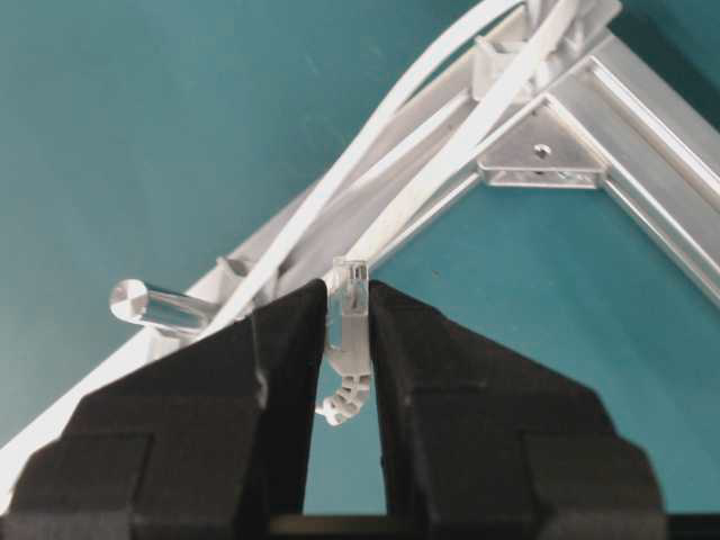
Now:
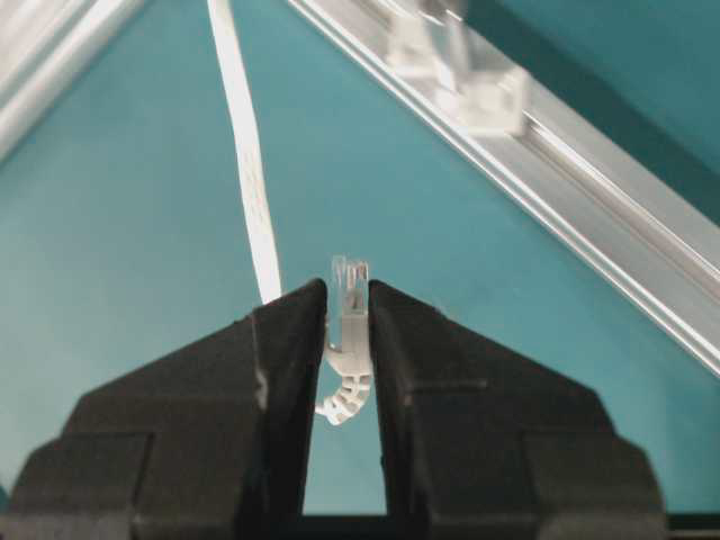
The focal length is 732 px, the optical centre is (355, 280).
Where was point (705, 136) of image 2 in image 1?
out of view
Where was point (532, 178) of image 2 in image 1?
out of view
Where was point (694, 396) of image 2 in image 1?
out of view
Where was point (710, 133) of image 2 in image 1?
out of view
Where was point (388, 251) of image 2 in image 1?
out of view
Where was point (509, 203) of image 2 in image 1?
out of view
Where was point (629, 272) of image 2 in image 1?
out of view
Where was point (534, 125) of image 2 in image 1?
out of view
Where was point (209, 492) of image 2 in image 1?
on the gripper
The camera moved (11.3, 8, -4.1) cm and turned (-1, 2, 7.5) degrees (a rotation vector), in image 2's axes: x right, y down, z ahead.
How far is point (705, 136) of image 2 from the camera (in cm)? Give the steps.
In image 1: out of view, so can't triangulate
Depth by eye ≈ 24.8 cm
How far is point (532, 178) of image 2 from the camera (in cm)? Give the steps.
In image 1: out of view, so can't triangulate
Depth by eye ≈ 23.8 cm
